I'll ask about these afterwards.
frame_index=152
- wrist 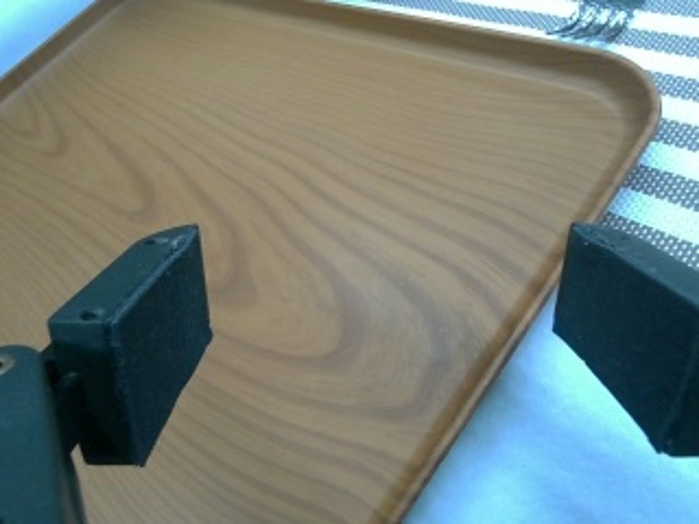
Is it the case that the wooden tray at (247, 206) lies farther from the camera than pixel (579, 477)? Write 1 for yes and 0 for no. 1
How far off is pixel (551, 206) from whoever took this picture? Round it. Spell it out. Sixteen centimetres.
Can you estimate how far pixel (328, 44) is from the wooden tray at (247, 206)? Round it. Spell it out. Eleven centimetres.
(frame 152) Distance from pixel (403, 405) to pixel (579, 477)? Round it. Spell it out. Five centimetres.
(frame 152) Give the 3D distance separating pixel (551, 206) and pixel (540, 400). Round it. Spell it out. Six centimetres.
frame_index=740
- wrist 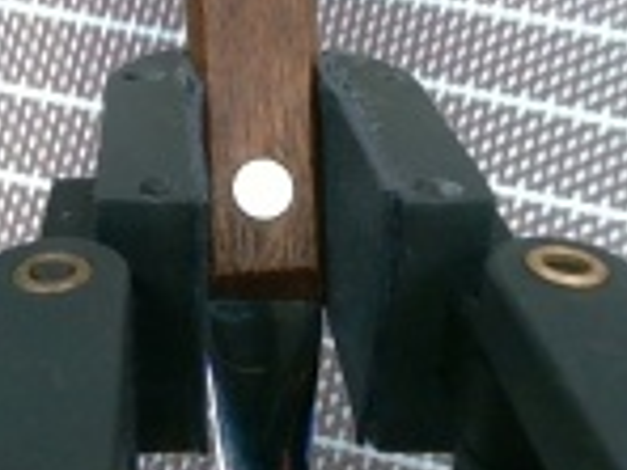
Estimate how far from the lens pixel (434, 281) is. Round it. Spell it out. Eight centimetres.
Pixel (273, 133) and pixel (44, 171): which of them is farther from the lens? Pixel (44, 171).
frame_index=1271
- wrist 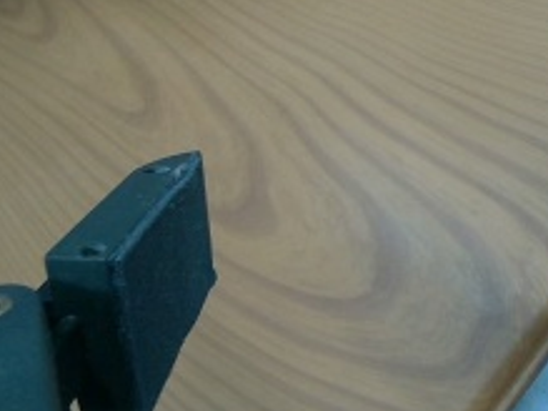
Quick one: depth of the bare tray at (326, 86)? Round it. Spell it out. Nineteen centimetres.
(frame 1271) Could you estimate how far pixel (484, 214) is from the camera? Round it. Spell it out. Fifteen centimetres.
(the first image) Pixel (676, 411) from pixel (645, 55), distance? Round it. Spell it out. Seventeen centimetres.
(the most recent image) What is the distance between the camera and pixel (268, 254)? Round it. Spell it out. Seventeen centimetres.
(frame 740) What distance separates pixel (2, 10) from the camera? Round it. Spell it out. Thirteen centimetres.
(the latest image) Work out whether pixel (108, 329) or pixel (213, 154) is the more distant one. Pixel (213, 154).
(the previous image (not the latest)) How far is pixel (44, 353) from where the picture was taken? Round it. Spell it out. Six centimetres.
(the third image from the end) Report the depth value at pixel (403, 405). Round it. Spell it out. Fourteen centimetres.
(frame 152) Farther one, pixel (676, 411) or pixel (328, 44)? Pixel (328, 44).
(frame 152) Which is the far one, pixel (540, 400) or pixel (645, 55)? Pixel (645, 55).
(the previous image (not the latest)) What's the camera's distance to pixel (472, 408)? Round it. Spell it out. Eight centimetres.
